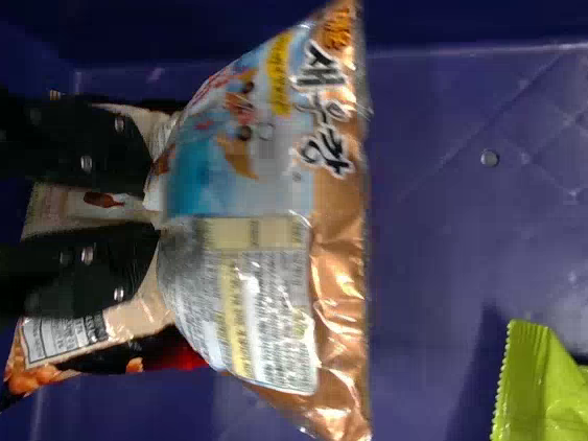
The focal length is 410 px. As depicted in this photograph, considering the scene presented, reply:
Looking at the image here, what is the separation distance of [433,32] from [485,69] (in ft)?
0.100

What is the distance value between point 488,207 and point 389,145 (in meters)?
0.054

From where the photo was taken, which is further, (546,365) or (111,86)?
(111,86)

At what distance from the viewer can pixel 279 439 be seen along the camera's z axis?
0.664 ft

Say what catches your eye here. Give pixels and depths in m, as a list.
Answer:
- green packet (549,397): 0.151 m

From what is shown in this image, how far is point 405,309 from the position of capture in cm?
19.4

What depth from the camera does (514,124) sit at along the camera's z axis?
0.188m

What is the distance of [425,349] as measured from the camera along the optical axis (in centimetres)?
19.1

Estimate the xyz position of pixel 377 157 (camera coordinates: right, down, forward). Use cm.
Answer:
(4.1, -3.1, 20.2)

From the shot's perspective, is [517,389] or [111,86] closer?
[517,389]

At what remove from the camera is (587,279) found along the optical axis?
0.178 metres

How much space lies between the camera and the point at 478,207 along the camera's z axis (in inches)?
7.47

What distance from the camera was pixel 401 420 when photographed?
0.191m

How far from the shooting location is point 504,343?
0.184 m

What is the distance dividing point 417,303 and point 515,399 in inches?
2.10

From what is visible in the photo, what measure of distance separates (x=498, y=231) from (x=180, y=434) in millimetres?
187

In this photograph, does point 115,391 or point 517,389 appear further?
point 115,391

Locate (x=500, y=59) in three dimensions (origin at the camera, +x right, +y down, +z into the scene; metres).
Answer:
(0.098, -0.077, 0.191)
